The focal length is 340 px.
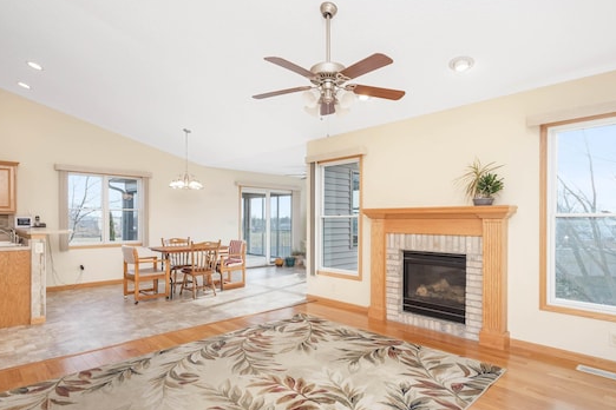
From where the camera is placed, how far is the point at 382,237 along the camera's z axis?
4.59 m

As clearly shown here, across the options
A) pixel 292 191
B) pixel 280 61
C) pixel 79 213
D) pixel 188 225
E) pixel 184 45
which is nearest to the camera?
pixel 280 61

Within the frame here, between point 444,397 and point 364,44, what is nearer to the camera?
point 444,397

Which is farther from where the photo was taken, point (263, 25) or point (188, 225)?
point (188, 225)

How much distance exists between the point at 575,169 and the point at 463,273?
1.55 meters

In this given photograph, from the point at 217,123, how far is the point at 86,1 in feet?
8.27

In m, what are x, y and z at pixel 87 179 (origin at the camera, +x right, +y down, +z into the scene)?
(-4.29, -0.48, 6.76)

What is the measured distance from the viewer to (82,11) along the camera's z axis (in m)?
3.48

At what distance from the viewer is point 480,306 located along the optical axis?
3708 millimetres

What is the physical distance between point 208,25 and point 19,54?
3.03 m

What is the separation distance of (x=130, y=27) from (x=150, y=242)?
4856mm

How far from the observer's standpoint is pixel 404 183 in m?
4.58

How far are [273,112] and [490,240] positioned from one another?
3.26m

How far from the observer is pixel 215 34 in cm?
347

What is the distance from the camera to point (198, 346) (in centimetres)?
351

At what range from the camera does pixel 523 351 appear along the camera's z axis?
3417 mm

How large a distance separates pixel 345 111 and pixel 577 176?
249 cm

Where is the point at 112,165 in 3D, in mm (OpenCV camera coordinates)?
(-3872, -775, 6891)

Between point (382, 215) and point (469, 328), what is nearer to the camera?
point (469, 328)

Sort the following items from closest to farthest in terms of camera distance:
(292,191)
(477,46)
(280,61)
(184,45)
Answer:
1. (280,61)
2. (477,46)
3. (184,45)
4. (292,191)

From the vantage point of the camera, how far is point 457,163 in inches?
160

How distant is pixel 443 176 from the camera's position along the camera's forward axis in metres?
4.19

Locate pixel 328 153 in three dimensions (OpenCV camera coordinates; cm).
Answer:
(32, -79, 536)
